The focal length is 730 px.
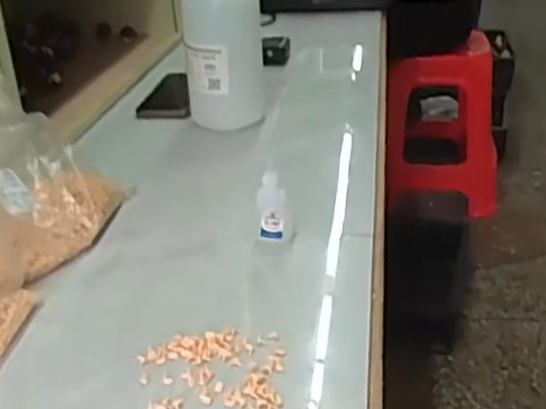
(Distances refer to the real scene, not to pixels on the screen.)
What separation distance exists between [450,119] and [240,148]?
1.67 metres

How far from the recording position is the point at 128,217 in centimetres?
71.2

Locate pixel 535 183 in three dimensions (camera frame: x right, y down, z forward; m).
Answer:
(0.777, -0.062, 2.175)

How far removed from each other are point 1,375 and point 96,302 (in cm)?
9.6

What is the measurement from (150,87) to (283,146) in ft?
1.07

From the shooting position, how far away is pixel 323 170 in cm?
94.4

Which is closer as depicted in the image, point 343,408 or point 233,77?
point 343,408

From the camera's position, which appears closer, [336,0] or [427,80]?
[336,0]

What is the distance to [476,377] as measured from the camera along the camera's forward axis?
4.972 ft

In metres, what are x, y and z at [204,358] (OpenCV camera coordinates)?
(-0.050, 0.111, 0.526)

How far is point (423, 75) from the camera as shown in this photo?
189.5 cm

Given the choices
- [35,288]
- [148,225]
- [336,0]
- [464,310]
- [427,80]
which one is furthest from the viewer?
[427,80]

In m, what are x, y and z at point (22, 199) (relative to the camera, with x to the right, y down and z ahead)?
(-0.220, -0.004, 0.641)

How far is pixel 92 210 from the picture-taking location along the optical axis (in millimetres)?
691

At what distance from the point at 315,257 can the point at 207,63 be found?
30.6cm

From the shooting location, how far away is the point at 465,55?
75.08 inches

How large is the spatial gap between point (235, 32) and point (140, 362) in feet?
1.59

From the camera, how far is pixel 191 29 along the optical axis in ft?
2.86

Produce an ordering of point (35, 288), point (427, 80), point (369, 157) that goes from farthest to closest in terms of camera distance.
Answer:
1. point (427, 80)
2. point (369, 157)
3. point (35, 288)

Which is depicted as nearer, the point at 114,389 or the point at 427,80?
the point at 114,389

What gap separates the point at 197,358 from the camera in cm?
52.6

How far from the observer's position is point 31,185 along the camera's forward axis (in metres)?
0.67

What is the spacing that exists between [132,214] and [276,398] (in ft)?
0.97
